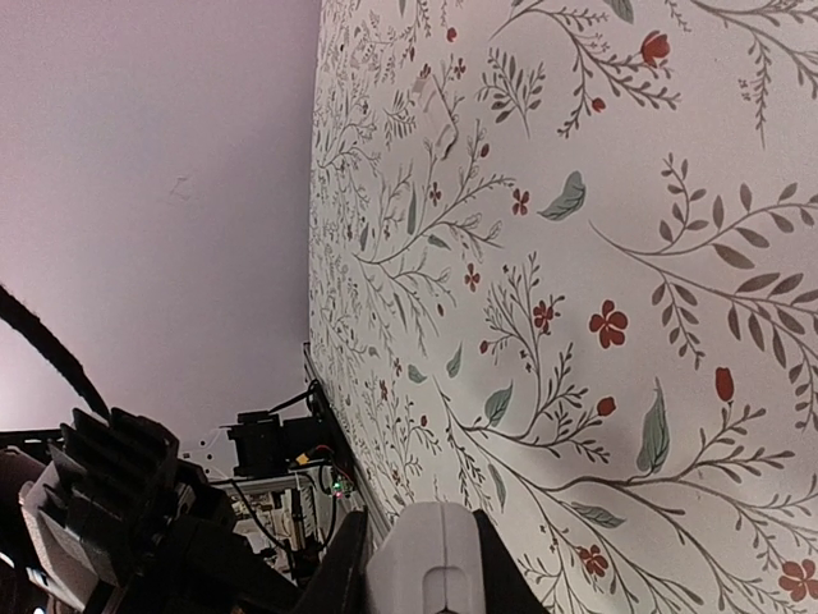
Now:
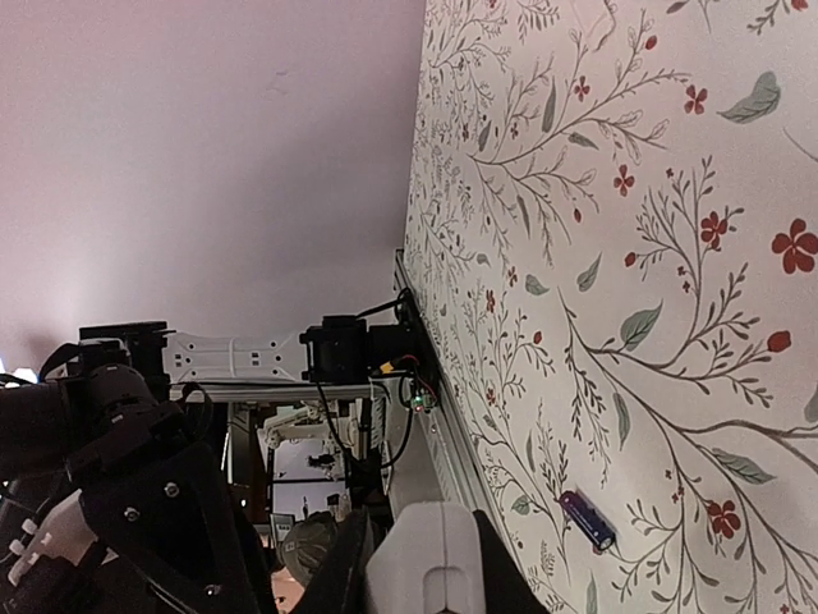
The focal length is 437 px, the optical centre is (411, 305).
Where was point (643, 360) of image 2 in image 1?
[505, 433]
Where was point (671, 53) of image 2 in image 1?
[500, 159]
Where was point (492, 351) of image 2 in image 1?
[391, 435]
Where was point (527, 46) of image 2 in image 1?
[392, 153]
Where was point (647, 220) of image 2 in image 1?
[492, 312]
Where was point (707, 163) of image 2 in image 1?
[533, 258]
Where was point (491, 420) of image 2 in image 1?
[400, 498]
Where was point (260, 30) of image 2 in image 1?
[161, 136]
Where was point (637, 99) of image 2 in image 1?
[476, 203]
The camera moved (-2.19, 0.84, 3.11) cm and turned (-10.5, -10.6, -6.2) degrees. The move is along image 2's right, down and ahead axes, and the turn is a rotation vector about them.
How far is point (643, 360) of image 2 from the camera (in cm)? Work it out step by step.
Match in image 1: (505, 433)
Lens distortion: too large to triangulate
Estimated depth ≈ 17.0 cm
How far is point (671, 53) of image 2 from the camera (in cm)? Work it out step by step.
Match in image 1: (500, 159)
Lens distortion: too large to triangulate
Estimated depth ≈ 13.3 cm
